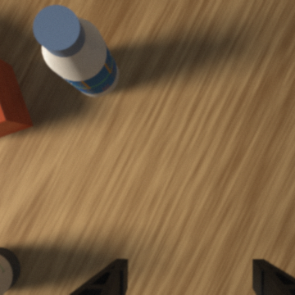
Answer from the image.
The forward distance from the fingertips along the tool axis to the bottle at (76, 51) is 43 mm.
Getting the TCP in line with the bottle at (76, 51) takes 76 mm to the left and 133 mm up.
